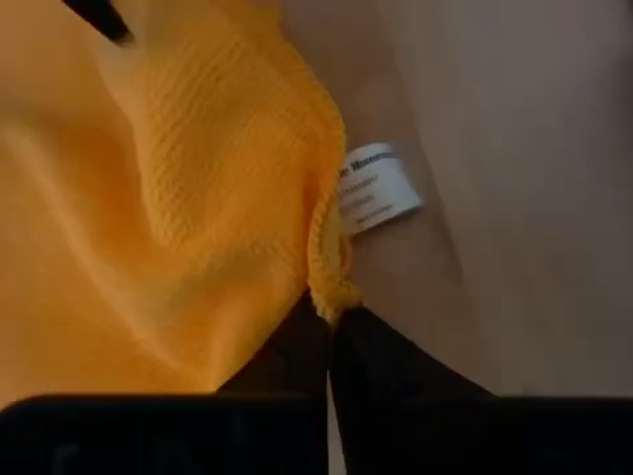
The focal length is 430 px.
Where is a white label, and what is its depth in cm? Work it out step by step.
Pixel: (376, 193)
Edges: (353, 151), (384, 220)
Apparent size = sqrt((384 - 353)^2 + (220 - 151)^2) = 76 px
Actual size: about 2.2 cm
Distance = focal length * actual size / apparent size = 430 * 2.2 / 76 = 12.4 cm
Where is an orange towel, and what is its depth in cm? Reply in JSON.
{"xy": [103, 235], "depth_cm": 13.1}
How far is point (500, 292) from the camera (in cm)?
11.5
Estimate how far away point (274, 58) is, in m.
0.103
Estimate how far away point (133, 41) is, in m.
0.092
